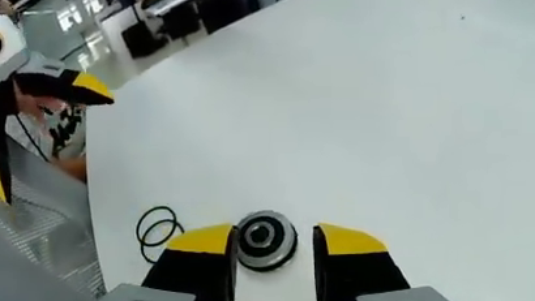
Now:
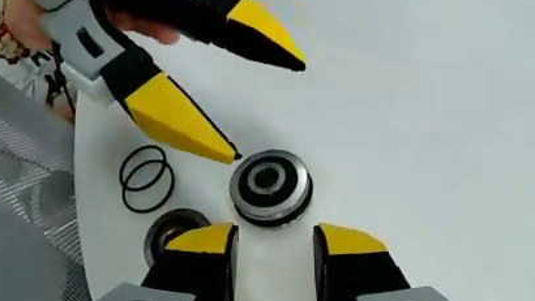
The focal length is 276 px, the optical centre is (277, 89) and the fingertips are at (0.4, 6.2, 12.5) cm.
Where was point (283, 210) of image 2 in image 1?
[275, 257]
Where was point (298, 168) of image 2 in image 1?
[285, 226]
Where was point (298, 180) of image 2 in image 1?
[285, 235]
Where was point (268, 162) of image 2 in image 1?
[260, 221]
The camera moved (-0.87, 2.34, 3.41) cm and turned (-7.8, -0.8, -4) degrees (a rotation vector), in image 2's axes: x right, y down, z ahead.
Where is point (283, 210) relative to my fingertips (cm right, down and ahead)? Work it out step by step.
Same point in image 1: (275, 257)
Lens distortion: too large to triangulate
Depth ≈ 12.1 cm
Right of the camera ≈ 0.3 cm
Down from the camera ≈ 5.7 cm
Offset = (right, down, depth) - fingertips = (0.3, 5.7, 12.1) - (0.4, 6.2, 12.5) = (-0.1, -0.5, -0.4) cm
Would the fingertips close on that exact spot? yes
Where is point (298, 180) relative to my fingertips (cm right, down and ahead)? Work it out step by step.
Same point in image 1: (285, 235)
Lens distortion: large, but it mostly cancels out here
With the camera's turn undone = (285, 235) rotated by (7.8, 0.8, 4) degrees = (280, 190)
Disparity in x = 280 - 298 = -18 px
Pixels from centre = 280 - 277 = 3 px
Depth = (focal length × move right - pixels from centre × move ahead) / disparity = (276 × (-0.87) - 3 × 3.41) / (-18) = (-240.12 - 10.23) / (-18) = -250.35 / (-18) = 13.9 cm
Right of the camera ≈ 1.1 cm
Down from the camera ≈ 4.8 cm
Offset = (right, down, depth) - fingertips = (1.1, 4.8, 13.9) - (0.4, 6.2, 12.5) = (0.7, -1.4, 1.4) cm
Would the fingertips close on that exact spot? maybe
